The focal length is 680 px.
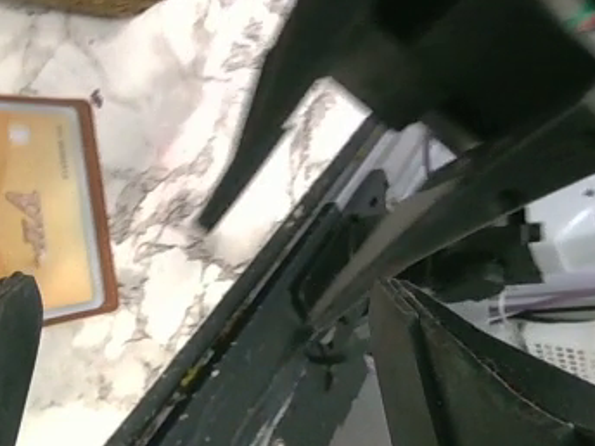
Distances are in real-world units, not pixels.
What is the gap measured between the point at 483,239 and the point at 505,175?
10.67 inches

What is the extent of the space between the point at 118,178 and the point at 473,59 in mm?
208

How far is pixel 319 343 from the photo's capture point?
1.597ft

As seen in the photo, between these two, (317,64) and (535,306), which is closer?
(317,64)

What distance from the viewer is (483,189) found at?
20.0 cm

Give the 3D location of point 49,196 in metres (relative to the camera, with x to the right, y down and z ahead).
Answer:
(-0.109, -0.012, 0.288)

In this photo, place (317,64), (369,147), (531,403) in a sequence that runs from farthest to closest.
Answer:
(369,147), (317,64), (531,403)

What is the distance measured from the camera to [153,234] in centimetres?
36.3

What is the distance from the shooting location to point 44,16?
0.316 meters

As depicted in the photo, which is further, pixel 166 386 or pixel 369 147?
pixel 369 147

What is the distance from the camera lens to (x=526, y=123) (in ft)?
0.630

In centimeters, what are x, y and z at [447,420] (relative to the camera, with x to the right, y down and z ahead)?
(2.2, 2.9, 10.2)

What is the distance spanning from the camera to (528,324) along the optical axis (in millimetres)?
916

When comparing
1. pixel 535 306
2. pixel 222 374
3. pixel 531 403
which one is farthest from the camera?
pixel 535 306

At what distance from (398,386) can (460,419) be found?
3.5 cm

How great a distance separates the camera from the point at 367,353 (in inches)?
22.02

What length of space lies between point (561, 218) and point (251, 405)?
226 mm

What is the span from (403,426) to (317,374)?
0.367 m

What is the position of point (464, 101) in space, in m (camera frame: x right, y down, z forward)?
(0.051, -0.038, 0.215)

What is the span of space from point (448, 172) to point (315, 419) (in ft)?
0.986

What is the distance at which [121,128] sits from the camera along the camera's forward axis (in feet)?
1.159

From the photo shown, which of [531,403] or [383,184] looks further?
[383,184]

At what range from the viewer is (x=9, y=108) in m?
0.278
